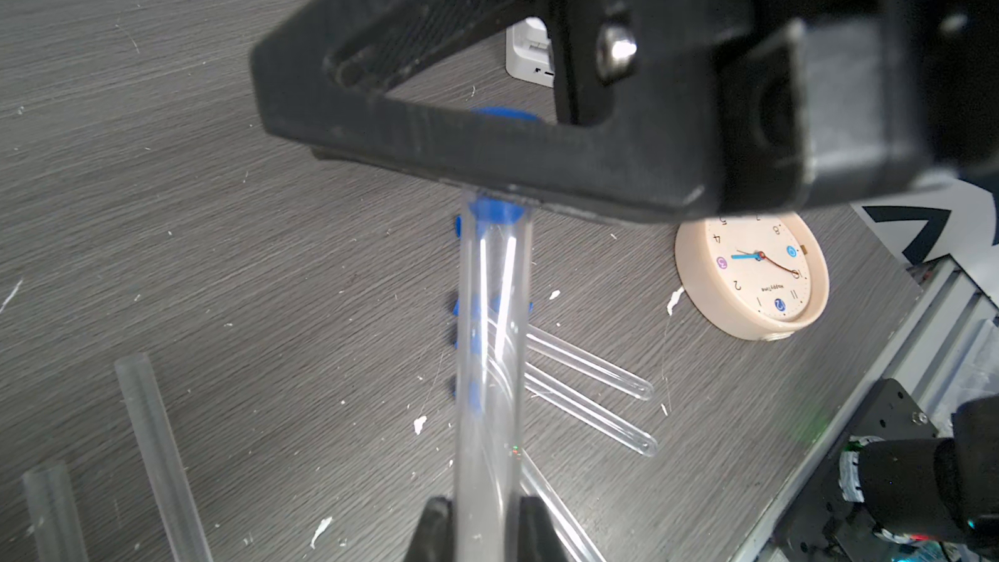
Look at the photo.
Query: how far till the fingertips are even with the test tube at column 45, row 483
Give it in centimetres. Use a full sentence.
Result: Counting only the direction the gripper points, the test tube at column 45, row 483 is ahead of the jaw tips by 8.6 cm.
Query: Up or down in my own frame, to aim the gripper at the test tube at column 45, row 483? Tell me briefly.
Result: Move the gripper down.
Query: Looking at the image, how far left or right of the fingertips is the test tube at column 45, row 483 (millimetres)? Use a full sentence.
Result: Measured sideways from the fingers, the position of the test tube at column 45, row 483 is 217 mm left.
